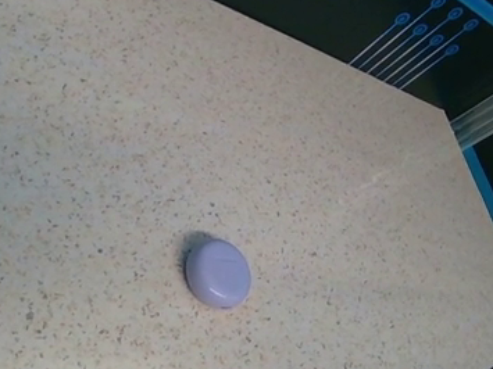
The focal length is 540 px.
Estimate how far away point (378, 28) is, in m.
0.651
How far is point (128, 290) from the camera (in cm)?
33.8
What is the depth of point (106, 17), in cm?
44.8
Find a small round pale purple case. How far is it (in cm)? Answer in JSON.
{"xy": [217, 269], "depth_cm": 36.4}
